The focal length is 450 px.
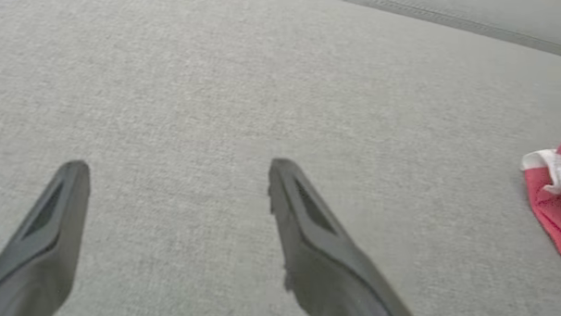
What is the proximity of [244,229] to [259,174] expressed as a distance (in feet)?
0.114

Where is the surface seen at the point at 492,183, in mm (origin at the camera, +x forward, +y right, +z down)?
(280, 115, 14)

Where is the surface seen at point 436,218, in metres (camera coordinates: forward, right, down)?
(0.247, 0.075, 0.030)

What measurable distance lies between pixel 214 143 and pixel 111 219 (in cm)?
7.0

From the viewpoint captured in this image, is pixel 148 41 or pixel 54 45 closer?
pixel 54 45

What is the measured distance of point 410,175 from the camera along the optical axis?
263 millimetres

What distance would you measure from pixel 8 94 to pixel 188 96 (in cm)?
9.9

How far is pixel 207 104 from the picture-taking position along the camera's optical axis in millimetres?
256

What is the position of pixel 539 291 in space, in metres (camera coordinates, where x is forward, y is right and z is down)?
(0.236, 0.116, 0.061)

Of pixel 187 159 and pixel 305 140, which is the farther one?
pixel 305 140

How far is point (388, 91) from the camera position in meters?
0.320

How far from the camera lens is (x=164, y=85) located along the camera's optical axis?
0.837 feet

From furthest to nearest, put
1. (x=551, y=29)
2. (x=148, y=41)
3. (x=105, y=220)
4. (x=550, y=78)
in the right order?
(x=551, y=29)
(x=550, y=78)
(x=148, y=41)
(x=105, y=220)

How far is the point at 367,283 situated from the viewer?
0.076 meters

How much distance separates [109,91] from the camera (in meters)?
0.238

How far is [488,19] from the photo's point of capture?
655mm

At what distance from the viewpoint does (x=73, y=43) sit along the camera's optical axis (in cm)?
26.1

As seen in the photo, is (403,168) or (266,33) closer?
(403,168)

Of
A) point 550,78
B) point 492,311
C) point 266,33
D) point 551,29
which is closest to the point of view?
point 492,311

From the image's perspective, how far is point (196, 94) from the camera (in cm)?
25.7

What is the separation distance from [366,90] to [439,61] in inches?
3.91

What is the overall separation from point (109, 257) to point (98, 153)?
0.055m

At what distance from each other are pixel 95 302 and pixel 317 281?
115 mm
